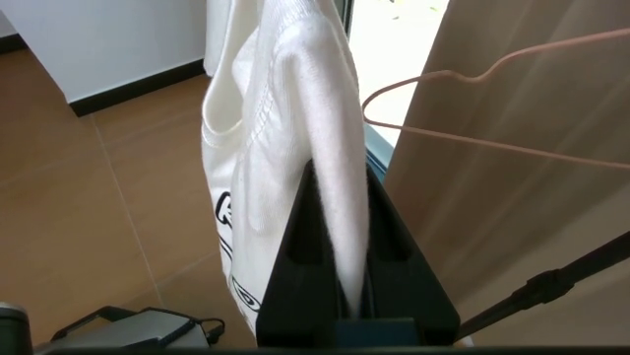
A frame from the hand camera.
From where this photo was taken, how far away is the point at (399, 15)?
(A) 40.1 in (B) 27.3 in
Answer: A
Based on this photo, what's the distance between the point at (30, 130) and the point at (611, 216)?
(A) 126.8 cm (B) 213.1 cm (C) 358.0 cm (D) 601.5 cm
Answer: B
